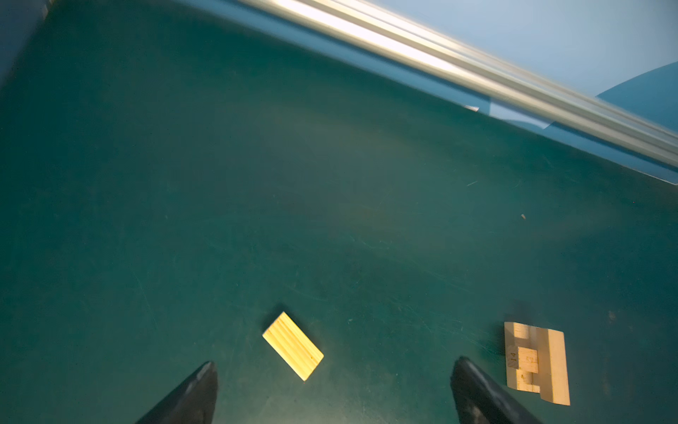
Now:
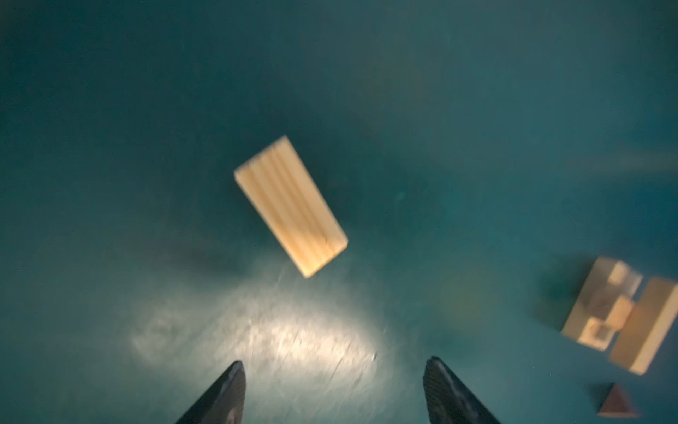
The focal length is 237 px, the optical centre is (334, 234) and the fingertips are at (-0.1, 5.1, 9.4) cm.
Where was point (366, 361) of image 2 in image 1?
out of view
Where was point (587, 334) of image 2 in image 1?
[521, 382]
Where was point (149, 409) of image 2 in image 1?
out of view
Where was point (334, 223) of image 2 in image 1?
[314, 346]
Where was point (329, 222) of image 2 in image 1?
[311, 346]
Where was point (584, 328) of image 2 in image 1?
[517, 378]
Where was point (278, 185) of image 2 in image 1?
[283, 335]
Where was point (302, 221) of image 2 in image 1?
[297, 349]
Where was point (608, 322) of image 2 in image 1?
[523, 368]
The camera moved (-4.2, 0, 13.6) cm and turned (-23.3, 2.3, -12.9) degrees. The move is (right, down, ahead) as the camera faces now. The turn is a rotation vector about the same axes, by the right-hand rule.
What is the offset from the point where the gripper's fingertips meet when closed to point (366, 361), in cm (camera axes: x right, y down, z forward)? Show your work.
Same point in image 1: out of view, so can't triangulate
Estimated depth ≈ 16.6 cm
Right of the camera ≈ 2.2 cm
Down from the camera ≈ 8.2 cm
From the fingertips = (right, down, depth) − fingertips = (2.2, 8.2, 16.6) − (-0.1, 5.1, 9.4) = (2.3, 3.1, 7.2) cm
Is that point where the fingertips would close? no
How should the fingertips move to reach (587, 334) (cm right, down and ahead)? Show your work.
Same point in image 1: (521, 382)
Lens distortion: small
Corrected for the turn = (521, 382) rotated by (23.3, -2.3, 12.9) degrees = (457, 297)
Parallax in x = 457 − 587 = -130 px
Pixels from centre = 457 − 334 = 123 px
Depth = (focal length × move right − pixels from centre × move ahead) ÷ parallax = (237 × (-4.2) − 123 × 13.6) ÷ (-130) = (-995.4 − 1672.8) ÷ (-130) = -2668.2 ÷ (-130) = 20.5 cm
Right of the camera ≈ 22.0 cm
Down from the camera ≈ 7.9 cm
From the fingertips = (right, down, depth) − fingertips = (22.0, 7.9, 20.5) − (-0.1, 5.1, 9.4) = (22.1, 2.8, 11.1) cm
Is that point where the fingertips would close? no
